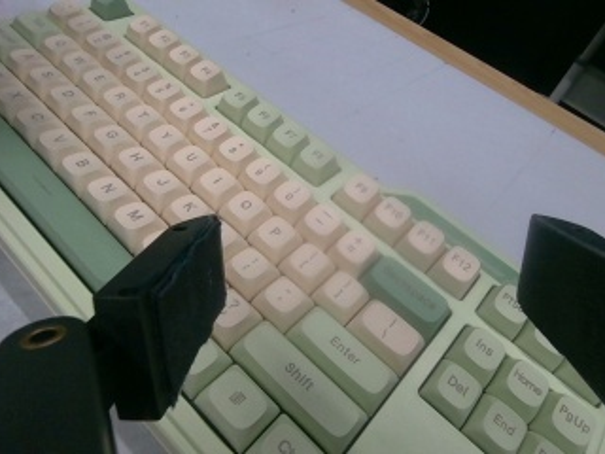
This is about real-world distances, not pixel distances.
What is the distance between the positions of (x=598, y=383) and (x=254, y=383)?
10.1cm

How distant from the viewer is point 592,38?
1257 mm

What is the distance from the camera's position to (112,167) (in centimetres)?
19.3

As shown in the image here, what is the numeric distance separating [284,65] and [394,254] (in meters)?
0.213

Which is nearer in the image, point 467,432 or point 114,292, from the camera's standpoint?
point 114,292

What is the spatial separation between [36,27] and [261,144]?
0.484ft

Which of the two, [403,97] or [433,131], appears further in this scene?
[403,97]

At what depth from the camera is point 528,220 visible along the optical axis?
0.857 feet

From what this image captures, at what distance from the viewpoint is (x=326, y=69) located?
33.8cm

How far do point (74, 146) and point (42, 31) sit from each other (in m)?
0.100

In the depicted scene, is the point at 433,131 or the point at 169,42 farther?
the point at 433,131

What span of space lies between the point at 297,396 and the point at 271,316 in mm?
31

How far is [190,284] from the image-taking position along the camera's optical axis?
0.267ft

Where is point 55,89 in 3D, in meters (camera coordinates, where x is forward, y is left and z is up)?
(0.212, 0.121, 0.068)

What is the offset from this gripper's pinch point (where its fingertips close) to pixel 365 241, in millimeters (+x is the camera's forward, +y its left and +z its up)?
(66, -9, 0)

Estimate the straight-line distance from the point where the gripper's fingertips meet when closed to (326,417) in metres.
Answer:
0.060

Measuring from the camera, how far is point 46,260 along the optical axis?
0.163 meters

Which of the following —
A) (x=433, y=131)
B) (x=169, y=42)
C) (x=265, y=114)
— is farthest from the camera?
(x=433, y=131)

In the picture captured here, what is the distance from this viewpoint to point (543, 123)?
34.9 centimetres

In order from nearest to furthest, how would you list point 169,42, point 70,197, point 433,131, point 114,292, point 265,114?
point 114,292, point 70,197, point 265,114, point 169,42, point 433,131

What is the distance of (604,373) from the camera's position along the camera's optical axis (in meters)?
0.069

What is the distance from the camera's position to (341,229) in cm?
18.1

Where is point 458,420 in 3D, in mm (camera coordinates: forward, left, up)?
(141, -55, -69)

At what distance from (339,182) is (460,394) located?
0.362 feet

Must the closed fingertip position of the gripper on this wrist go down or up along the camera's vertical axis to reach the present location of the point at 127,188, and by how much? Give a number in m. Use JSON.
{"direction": "up", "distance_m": 0.023}

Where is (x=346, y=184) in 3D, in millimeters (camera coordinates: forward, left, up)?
(195, -21, 20)

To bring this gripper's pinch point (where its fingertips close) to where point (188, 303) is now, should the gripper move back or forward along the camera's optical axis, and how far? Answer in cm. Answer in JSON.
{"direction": "back", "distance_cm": 3.1}
